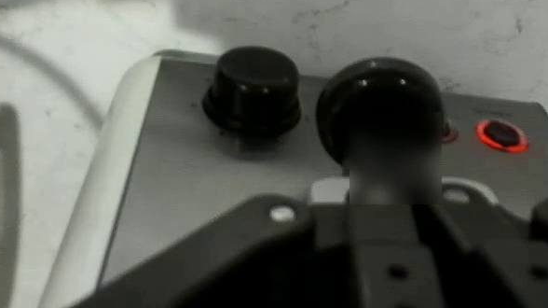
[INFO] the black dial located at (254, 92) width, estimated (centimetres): 3
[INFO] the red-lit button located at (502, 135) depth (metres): 0.21
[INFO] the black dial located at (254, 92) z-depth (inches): 7
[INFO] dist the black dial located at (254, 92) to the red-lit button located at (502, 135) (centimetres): 8
